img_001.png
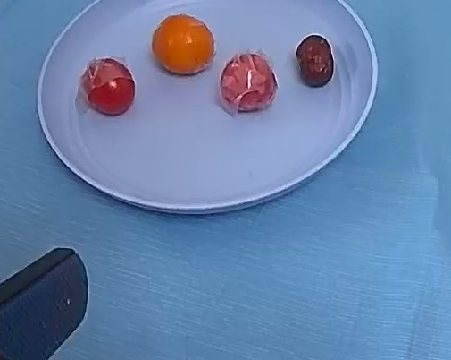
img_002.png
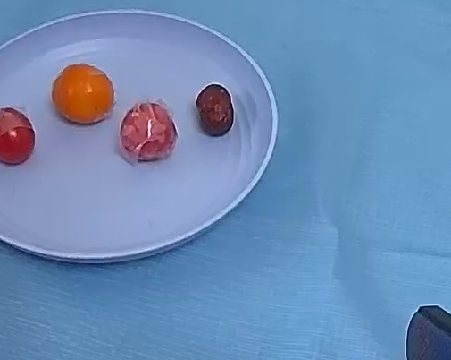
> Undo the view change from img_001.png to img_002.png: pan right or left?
left
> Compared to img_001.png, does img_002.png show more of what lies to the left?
no
